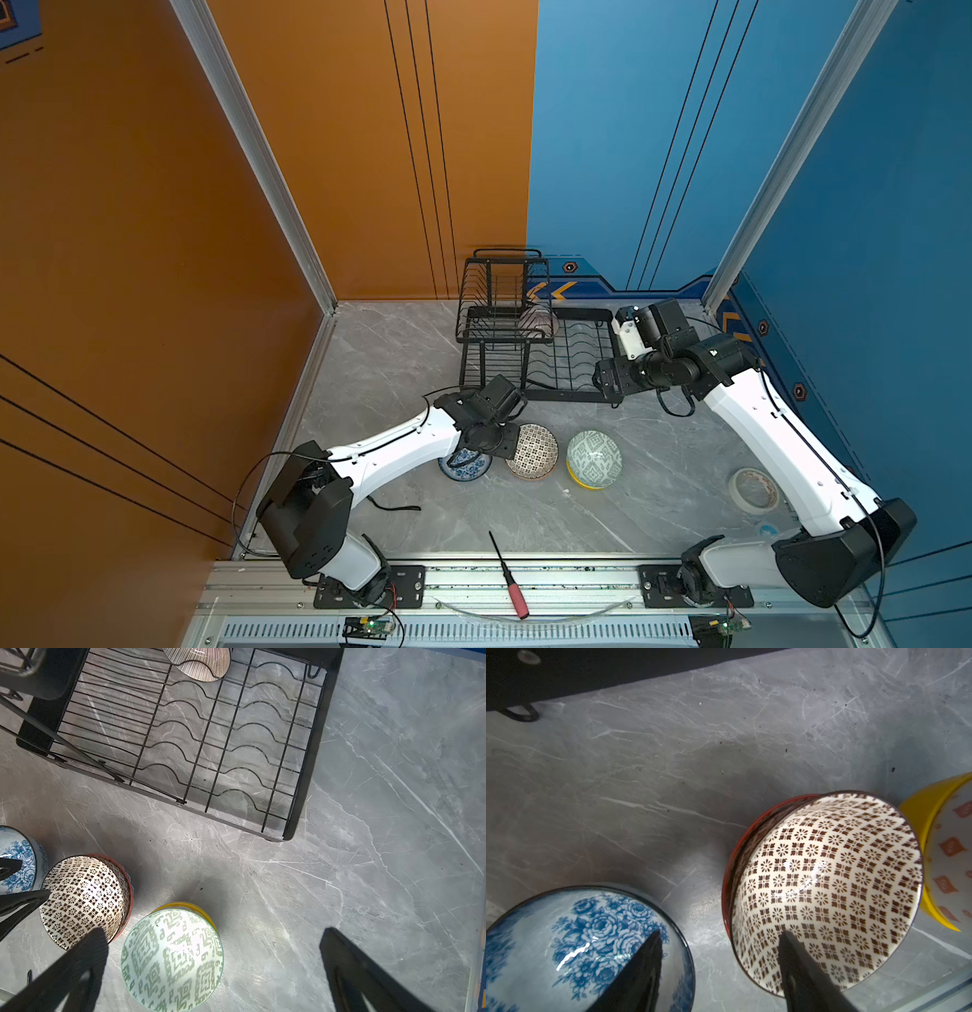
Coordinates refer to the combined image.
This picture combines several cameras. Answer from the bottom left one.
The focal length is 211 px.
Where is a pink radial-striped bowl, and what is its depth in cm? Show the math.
Location: (197, 659)
Endpoints: (168, 659), (230, 659)
Size in the image = 230 - 168 = 62 px
Real size ≈ 10.3 cm
Distance = focal length * real size / size in the image = 211 * 10.3 / 62 = 35.1 cm
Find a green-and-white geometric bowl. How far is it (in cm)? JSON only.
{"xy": [171, 958], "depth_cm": 28.3}
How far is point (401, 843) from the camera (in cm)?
32.8
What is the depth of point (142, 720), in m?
0.367
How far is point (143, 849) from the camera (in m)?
0.344
